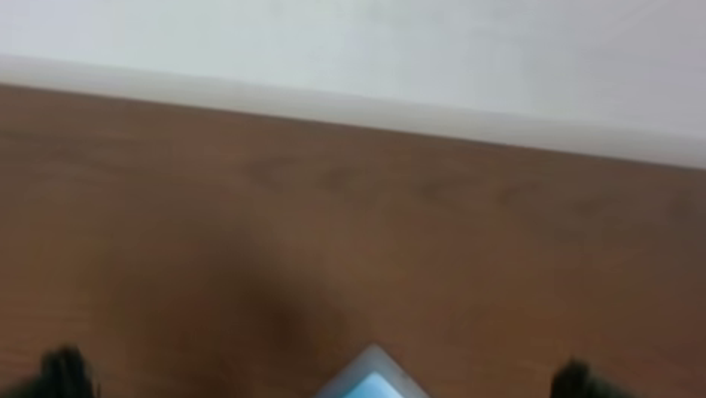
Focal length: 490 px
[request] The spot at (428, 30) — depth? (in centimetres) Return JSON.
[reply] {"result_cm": 53.3}
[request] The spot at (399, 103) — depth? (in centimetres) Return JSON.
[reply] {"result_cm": 59.9}
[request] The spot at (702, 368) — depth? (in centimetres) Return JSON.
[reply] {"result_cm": 46.3}
